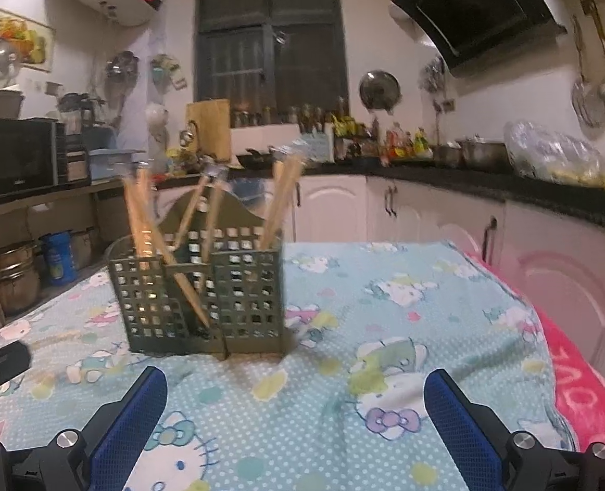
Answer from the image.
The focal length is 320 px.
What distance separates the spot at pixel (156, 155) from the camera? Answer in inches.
79.0 inches
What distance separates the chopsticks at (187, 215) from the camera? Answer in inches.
12.8 inches
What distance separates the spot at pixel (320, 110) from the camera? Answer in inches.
86.0 inches
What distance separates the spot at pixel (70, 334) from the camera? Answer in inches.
12.7 inches
